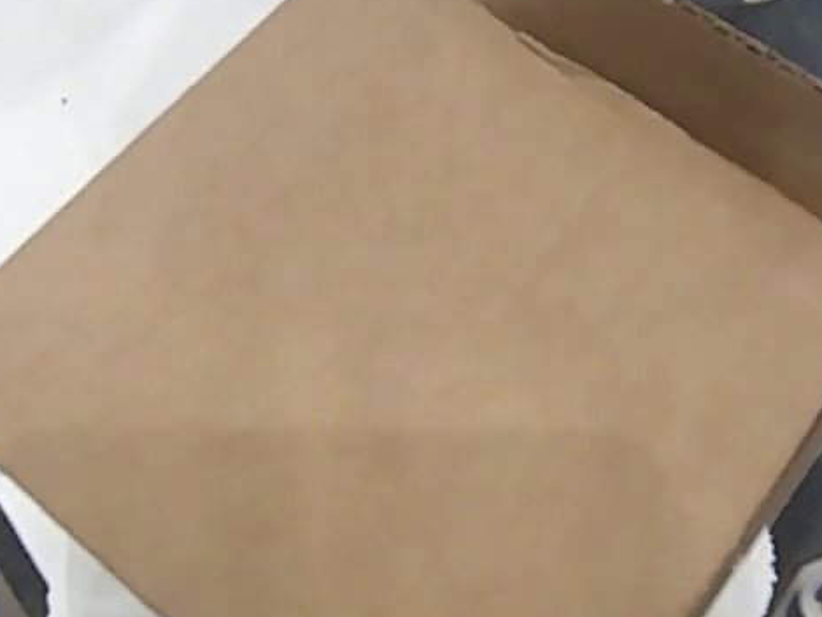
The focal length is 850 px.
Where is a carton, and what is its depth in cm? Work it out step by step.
Pixel: (416, 382)
Endpoints: (161, 118), (704, 607)
Apparent size = sqrt((704 - 161)^2 + (607 - 118)^2) = 731 px
Physical size: about 8.5 cm
Depth = focal length * physical size / apparent size = 850 * 8.5 / 731 = 9.9 cm
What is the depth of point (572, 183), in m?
0.104
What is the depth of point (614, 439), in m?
0.093
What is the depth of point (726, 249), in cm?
10.0
